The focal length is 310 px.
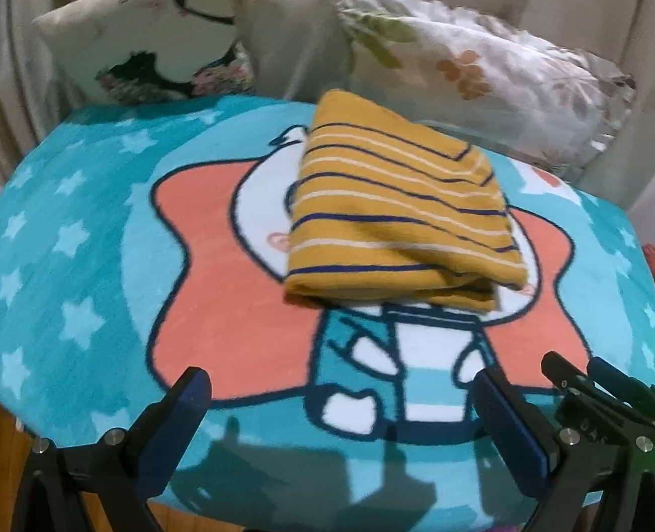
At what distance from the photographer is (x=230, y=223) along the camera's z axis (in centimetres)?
28.6

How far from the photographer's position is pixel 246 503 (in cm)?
15.8

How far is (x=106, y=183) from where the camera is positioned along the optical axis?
306mm

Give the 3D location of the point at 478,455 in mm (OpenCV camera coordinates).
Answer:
(116, 147, 186)

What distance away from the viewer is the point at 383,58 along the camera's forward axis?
347 millimetres

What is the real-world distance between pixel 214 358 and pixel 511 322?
26.6cm

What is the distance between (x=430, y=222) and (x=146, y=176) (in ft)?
1.048

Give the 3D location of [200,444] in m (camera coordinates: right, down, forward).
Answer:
(-0.090, 0.124, 0.178)

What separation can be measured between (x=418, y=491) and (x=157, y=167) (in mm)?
421

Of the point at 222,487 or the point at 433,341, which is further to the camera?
the point at 433,341

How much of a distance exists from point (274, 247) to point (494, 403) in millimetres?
223

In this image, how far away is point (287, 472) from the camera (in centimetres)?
17.5

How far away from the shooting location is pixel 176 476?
16.1cm

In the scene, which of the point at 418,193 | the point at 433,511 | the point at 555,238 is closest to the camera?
the point at 433,511

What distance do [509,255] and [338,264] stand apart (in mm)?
150

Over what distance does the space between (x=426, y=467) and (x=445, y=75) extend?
44.2cm

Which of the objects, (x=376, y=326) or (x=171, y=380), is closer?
(x=171, y=380)

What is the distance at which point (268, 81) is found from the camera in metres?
0.453

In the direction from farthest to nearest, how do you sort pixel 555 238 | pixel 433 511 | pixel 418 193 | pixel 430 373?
pixel 555 238
pixel 418 193
pixel 430 373
pixel 433 511

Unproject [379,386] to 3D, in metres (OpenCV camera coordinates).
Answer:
(0.038, 0.089, 0.215)

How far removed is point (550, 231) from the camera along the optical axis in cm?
33.7

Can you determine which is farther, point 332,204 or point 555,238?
point 555,238

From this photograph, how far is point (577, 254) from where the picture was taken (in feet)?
1.042
